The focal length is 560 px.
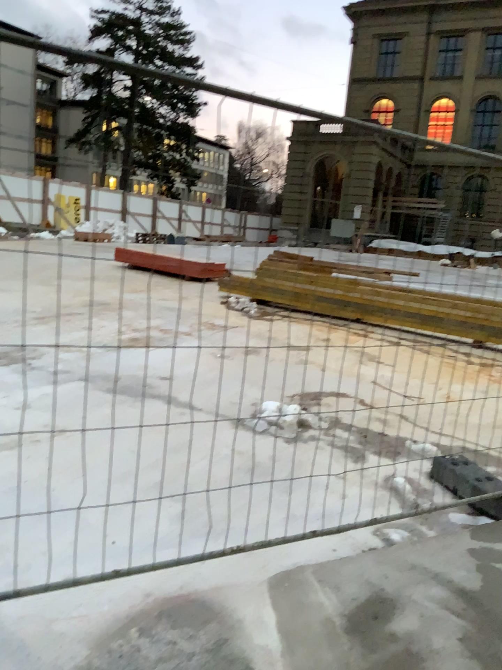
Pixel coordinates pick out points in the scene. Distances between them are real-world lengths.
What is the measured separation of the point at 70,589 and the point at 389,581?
1363 mm

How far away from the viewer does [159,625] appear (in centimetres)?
211

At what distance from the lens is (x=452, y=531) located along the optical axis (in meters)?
2.96

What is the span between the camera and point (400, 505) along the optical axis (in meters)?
3.22

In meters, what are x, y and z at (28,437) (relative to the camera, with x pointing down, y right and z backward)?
(0.70, -1.42, -3.57)

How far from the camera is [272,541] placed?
266cm

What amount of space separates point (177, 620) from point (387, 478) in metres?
1.82

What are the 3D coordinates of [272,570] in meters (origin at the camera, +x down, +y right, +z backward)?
(1.09, 0.10, -2.49)

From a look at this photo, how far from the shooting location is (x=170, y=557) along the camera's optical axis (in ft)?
7.90

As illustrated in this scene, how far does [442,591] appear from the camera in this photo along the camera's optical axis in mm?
2422

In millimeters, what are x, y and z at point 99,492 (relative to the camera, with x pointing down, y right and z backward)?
(856, -785, -2895)

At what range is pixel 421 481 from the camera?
3.56 meters

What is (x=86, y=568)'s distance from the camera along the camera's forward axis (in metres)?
2.39

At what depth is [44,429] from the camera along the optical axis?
3686 millimetres
